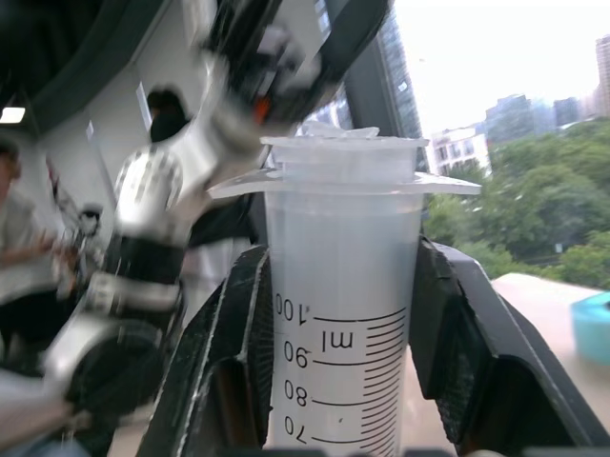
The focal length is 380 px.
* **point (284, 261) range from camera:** 0.08 m
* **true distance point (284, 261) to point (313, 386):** 0.03 m
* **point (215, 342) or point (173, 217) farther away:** point (173, 217)
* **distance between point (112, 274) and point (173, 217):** 0.06 m
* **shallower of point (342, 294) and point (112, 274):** point (342, 294)
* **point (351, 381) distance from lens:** 0.08 m
